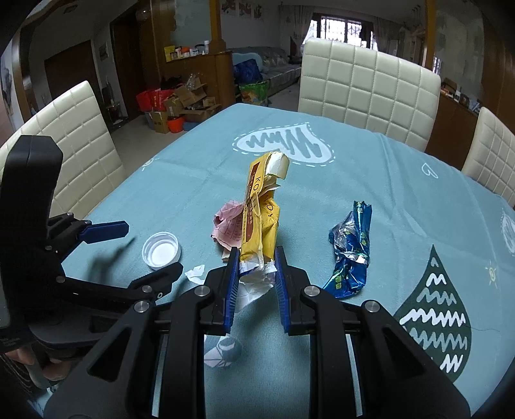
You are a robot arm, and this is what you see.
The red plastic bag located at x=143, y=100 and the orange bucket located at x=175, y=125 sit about 64 cm from each other.
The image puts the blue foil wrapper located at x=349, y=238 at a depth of 16 cm.
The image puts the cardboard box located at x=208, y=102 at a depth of 190 cm.
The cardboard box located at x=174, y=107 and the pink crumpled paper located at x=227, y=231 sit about 223 cm from each other.
